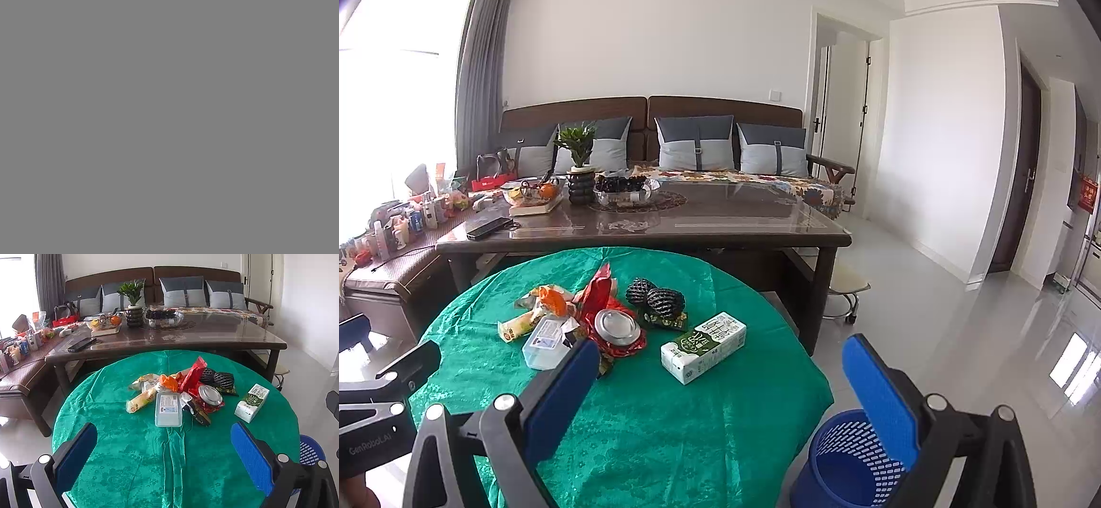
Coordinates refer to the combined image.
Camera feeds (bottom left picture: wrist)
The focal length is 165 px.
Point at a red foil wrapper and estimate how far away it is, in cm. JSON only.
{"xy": [192, 375], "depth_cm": 40.1}
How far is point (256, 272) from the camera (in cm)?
244.1
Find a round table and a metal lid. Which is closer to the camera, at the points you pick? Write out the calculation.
Round table: pixel (116, 471), depth ≈ 26.4 cm
Metal lid: pixel (210, 395), depth ≈ 37.5 cm
Depths: 26.4 < 37.5
Closer: round table
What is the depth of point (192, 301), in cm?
192.0
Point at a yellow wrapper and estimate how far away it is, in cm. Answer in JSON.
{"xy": [141, 404], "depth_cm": 39.6}
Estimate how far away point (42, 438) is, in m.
0.836
